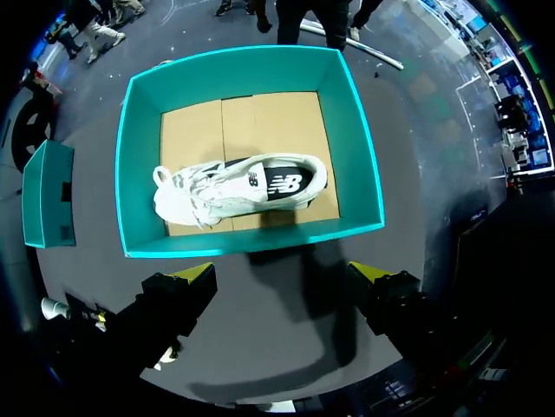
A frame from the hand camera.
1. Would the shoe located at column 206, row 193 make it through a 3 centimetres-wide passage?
no
